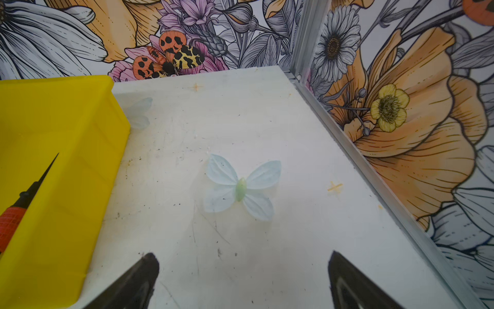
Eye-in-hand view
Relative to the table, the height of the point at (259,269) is 0mm.
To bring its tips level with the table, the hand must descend 90mm.
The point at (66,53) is 47mm above the table.
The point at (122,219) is 0mm above the table.
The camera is 196mm above the table.
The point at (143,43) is 53mm above the table.
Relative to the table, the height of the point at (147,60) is 23mm.
